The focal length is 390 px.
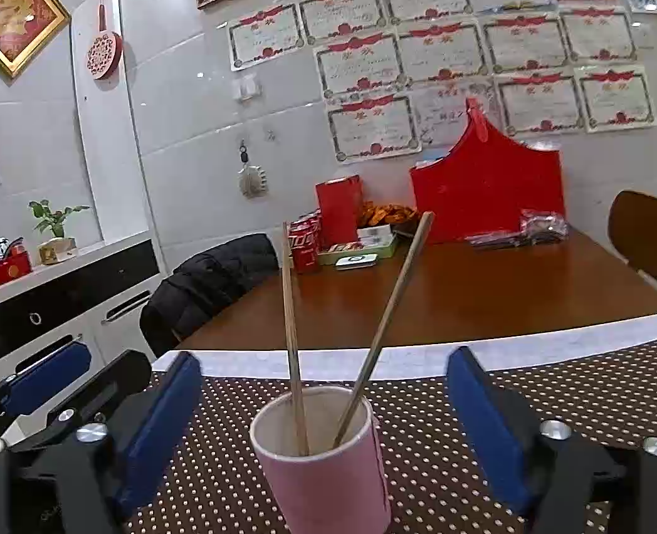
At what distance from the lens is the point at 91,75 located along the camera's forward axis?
136.3 cm

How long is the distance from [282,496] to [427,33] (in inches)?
48.14

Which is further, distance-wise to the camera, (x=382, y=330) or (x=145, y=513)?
(x=145, y=513)

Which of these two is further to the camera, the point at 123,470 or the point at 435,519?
the point at 435,519

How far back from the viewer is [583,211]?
1.032 m

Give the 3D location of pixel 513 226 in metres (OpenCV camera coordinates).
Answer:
(0.486, -0.103, 0.936)

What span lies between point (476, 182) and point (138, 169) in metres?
1.302

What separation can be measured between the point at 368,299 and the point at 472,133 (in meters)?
0.518

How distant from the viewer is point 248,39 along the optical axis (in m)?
1.173

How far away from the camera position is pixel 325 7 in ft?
3.505

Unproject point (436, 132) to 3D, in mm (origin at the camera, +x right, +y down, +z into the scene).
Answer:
(333, -410, 1108)

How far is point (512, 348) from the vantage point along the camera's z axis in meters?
0.438

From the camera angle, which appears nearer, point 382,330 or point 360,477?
point 360,477

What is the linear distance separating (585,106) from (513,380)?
3.345 feet

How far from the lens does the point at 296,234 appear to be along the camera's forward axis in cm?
99.4

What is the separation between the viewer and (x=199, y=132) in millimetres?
1338

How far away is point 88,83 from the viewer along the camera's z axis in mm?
1379

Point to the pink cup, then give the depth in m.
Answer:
[326,482], 0.205 m
